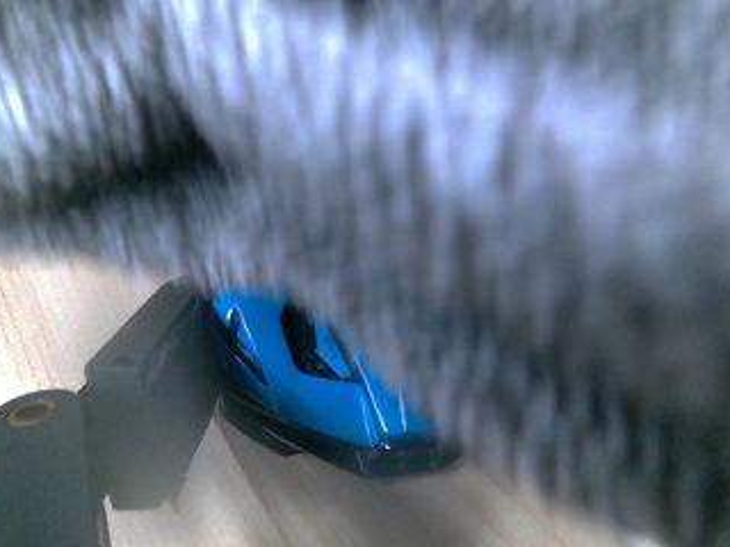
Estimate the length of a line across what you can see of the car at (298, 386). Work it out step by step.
True size ≈ 4.3 cm
Edges: (219, 334), (424, 471)
Size in pixels = √((424 − 219)² + (471 − 334)²) = 247 px
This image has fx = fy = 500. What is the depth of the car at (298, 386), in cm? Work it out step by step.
Depth = focal length × true size ÷ size in pixels = 500 × 4.3 ÷ 247 = 8.7 cm
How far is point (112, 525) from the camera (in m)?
0.090
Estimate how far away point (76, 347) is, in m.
0.108
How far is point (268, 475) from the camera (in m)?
0.094
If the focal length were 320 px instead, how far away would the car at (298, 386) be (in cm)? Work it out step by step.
Depth = focal length × true size ÷ size in pixels = 320 × 4.3 ÷ 247 = 5.6 cm
